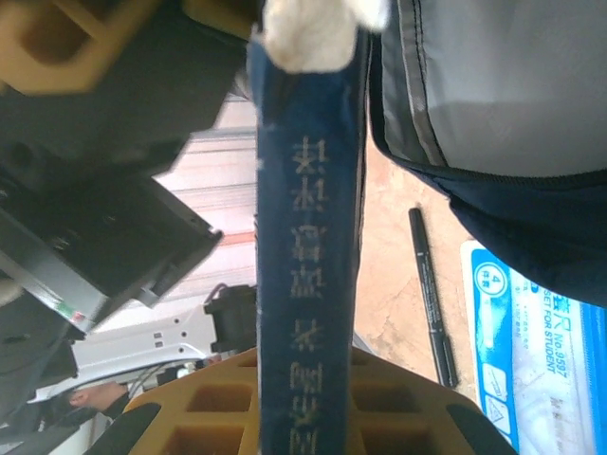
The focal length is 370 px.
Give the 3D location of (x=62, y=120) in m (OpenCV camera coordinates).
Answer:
(-0.046, -0.020, 0.071)

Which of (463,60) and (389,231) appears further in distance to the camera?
(389,231)

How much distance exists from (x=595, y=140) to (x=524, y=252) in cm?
5.9

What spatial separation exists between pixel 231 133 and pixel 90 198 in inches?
26.16

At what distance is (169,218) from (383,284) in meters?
0.28

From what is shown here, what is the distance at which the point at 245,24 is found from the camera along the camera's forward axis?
0.268ft

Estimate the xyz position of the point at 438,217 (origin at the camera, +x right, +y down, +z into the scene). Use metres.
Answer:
(0.098, -0.005, 0.265)

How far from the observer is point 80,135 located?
72mm

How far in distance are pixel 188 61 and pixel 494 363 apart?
0.24 meters

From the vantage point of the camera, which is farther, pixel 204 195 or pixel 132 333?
pixel 204 195

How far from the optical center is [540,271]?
18.1 centimetres

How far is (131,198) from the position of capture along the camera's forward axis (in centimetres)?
10.1

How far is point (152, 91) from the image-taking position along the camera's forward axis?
2.94 inches

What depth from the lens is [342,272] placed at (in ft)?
0.16

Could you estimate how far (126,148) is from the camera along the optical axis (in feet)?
0.27

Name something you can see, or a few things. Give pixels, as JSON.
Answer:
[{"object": "lettered navy band", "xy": [303, 237]}]

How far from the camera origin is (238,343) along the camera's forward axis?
0.46 metres

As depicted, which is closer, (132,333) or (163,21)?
(163,21)
